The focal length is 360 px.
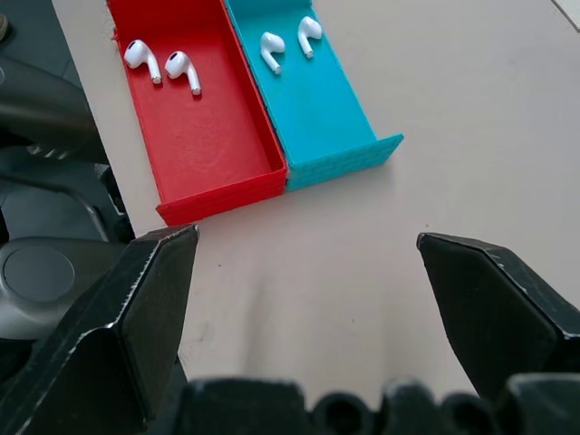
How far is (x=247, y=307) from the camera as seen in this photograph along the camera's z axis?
20.0 centimetres

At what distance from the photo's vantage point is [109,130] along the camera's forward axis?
23.1 centimetres

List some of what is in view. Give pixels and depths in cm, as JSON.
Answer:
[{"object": "earbuds", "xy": [176, 64], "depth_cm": 23.4}]

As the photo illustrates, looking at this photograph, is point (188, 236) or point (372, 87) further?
point (372, 87)

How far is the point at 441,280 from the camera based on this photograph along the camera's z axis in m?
0.089

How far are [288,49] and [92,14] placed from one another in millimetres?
145

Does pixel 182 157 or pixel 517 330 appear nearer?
pixel 517 330

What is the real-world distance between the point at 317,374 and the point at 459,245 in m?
0.137

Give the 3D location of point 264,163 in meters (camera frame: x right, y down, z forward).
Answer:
(-0.014, -0.034, 0.230)

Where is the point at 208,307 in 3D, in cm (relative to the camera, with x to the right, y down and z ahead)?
(-4.3, 5.1, 19.8)

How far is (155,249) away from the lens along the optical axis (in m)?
0.072

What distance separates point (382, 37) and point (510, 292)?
26.6 cm

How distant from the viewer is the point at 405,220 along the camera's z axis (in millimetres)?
226

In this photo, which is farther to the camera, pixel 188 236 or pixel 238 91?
pixel 238 91

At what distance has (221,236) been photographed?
0.213 meters

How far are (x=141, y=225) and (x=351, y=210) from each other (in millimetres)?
128

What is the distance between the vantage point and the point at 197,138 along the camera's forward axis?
0.231 m

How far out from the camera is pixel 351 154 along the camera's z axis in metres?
0.208
